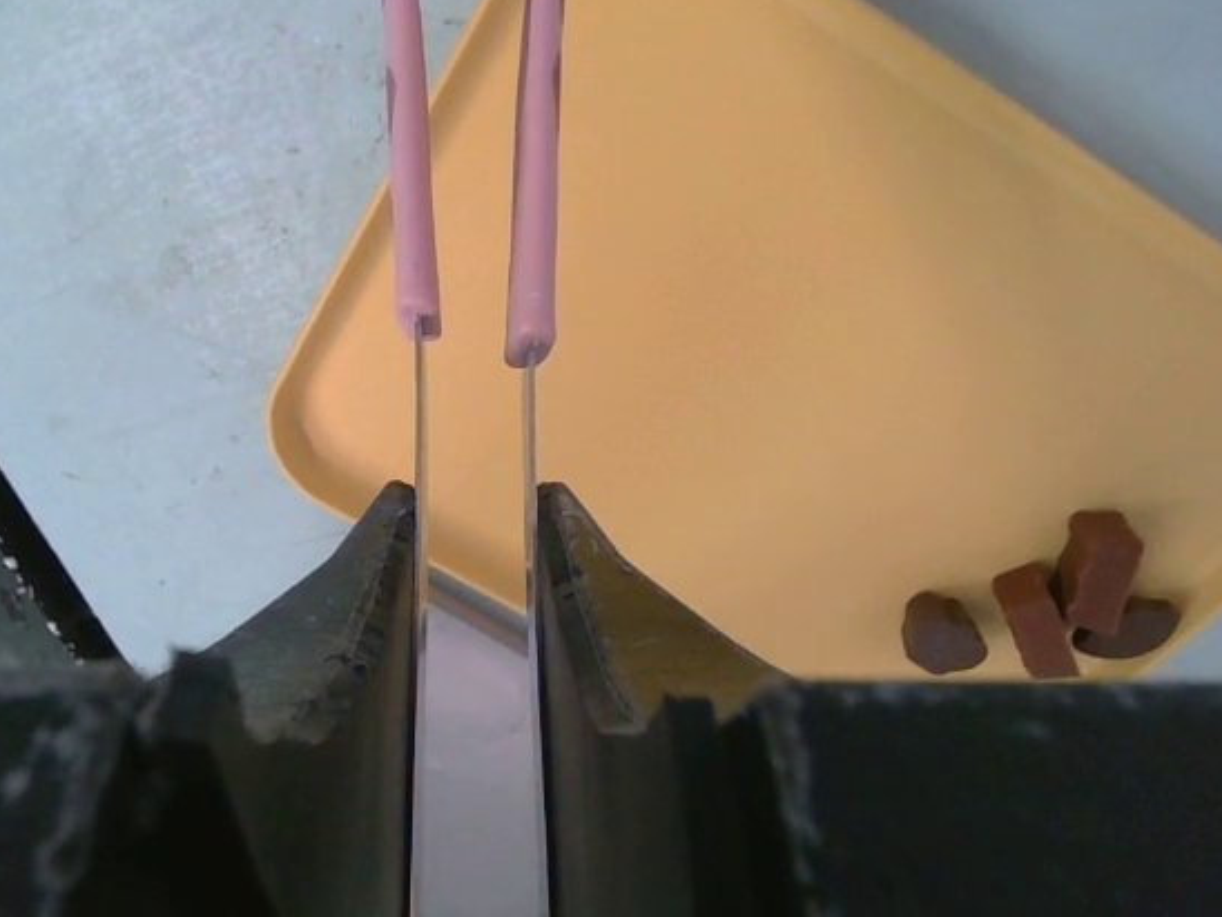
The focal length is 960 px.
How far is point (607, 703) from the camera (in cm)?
7.4
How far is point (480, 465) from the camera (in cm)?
33.5
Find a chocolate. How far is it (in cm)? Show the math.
Location: (942, 636)
Edges: (903, 649), (971, 619)
Apparent size = √((971 − 903)² + (649 − 619)²) = 74 px
True size ≈ 2.4 cm
Distance = focal length × true size ÷ apparent size = 960 × 2.4 ÷ 74 = 31.1 cm
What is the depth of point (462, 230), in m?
0.30
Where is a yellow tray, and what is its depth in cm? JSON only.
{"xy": [915, 346], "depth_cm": 30.0}
